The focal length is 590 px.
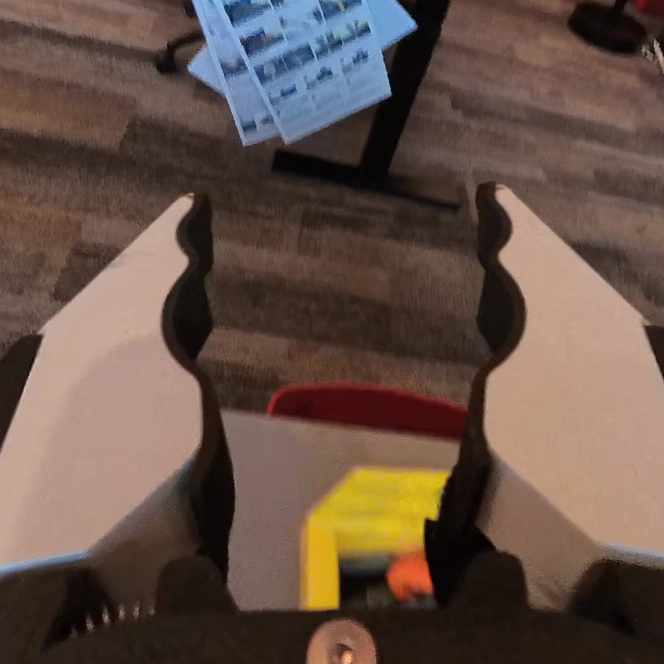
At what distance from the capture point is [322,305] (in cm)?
140.2

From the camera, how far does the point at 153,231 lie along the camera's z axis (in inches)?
4.52

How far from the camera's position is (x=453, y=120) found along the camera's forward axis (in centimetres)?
197.8

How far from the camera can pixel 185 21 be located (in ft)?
6.389

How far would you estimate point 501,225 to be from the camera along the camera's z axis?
0.114 m

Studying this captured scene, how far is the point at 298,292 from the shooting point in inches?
55.53

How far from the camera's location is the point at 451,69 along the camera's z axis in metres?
2.172

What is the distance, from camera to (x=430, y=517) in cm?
35.0

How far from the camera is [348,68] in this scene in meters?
1.234
